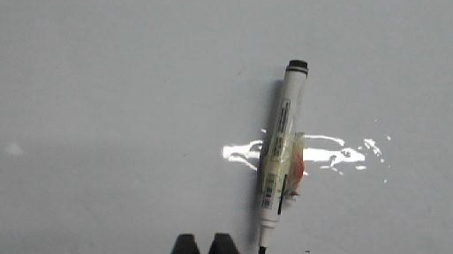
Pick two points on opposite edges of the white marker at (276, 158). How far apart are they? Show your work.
True size ≈ 13.3 cm
Endpoints: (258, 251), (297, 60)
Size in pixels = √((297 − 258)² + (251 − 60)²) = 195 px
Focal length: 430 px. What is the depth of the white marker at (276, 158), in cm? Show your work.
Distance from the camera = focal length × true size ÷ size in pixels = 430 × 13.3 ÷ 195 = 29.3 cm
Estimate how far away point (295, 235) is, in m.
0.315
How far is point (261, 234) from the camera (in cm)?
29.6
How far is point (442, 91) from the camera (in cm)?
32.0
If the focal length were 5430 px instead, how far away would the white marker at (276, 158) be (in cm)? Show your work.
Distance from the camera = focal length × true size ÷ size in pixels = 5430 × 13.3 ÷ 195 = 370.4 cm
